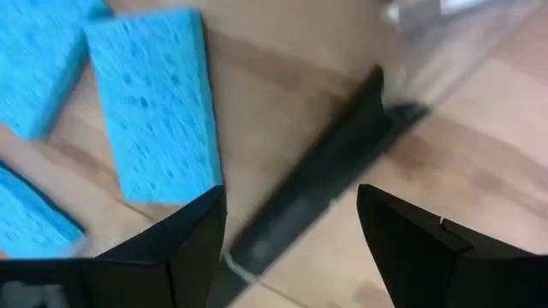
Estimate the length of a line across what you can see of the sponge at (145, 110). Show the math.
True size ≈ 6.1 cm
Endpoints: (105, 116), (212, 101)
Size in the image = sqrt((212 - 105)^2 + (116 - 101)^2) = 108 px
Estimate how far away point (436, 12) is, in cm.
12.1
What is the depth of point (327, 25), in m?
0.132
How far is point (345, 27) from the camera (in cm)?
13.1
